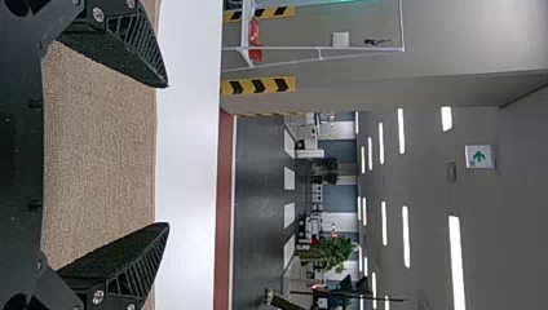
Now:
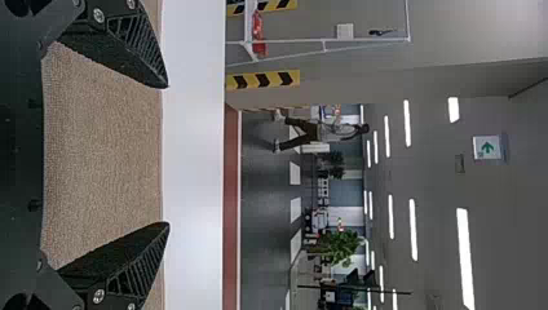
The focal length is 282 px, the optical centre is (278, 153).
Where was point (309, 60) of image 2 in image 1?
[305, 67]
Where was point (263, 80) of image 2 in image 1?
[258, 86]
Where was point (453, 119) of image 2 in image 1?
[445, 128]
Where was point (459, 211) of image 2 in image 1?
[451, 218]
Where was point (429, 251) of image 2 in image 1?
[422, 257]
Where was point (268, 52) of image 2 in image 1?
[264, 58]
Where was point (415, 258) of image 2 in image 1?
[408, 265]
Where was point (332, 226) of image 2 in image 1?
[326, 232]
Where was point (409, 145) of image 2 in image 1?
[402, 152]
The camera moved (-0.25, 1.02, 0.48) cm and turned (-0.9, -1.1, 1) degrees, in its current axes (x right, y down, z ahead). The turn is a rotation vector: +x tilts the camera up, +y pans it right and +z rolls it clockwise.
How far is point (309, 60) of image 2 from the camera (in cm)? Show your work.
In image 1: (305, 67)
Lens distortion: small
With the camera's turn undone = (305, 67) rotated by (0.9, 1.1, -1) degrees = (309, 61)
Parallax in y = 61 - 60 = 1 px, too small to triangulate
Estimated depth: about 221.9 cm
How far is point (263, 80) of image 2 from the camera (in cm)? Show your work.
In image 1: (258, 86)
Lens distortion: small
With the camera's turn undone = (258, 86) rotated by (0.9, 1.1, -1) degrees = (262, 82)
Parallax in y = 82 - 80 = 2 px, too small to triangulate
Estimated depth: about 230.6 cm
